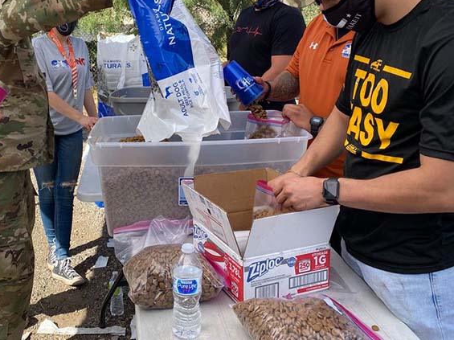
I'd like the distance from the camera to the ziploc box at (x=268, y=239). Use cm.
It's roughly 113 centimetres from the lens.
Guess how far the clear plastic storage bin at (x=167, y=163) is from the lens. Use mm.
That's 1440 millimetres.
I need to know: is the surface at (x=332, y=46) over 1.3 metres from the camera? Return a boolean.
True
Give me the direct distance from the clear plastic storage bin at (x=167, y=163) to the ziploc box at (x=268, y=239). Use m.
Somewhere around 0.40 metres.
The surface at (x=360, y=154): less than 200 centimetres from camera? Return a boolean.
True
